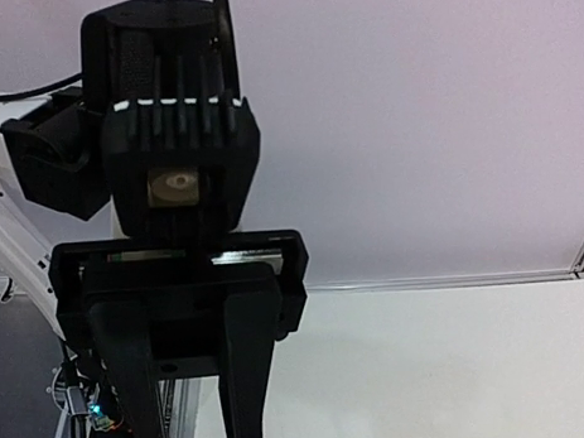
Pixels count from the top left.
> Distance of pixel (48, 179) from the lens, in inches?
8.9 in or so.
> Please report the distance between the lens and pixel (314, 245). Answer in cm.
Its depth is about 64.3 cm.
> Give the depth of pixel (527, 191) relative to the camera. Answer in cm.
Pixel (527, 191) sits about 60.3 cm away.
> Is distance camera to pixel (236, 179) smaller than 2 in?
nope
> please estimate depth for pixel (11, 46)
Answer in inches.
The camera is 16.7 in from pixel (11, 46).
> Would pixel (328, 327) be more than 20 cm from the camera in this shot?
yep
